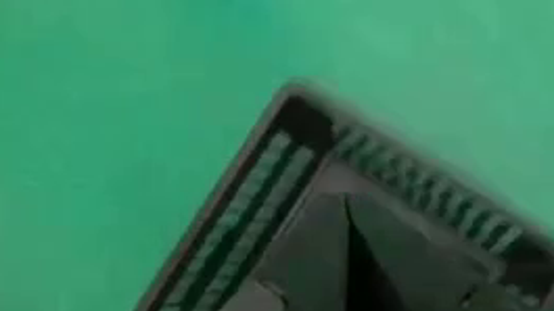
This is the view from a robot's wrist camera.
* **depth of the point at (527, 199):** 26.3 centimetres
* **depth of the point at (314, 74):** 29.1 centimetres
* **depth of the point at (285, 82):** 29.4 centimetres
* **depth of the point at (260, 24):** 30.0 centimetres
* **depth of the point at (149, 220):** 30.1 centimetres
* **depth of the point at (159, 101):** 30.7 centimetres
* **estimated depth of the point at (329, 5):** 29.3 centimetres
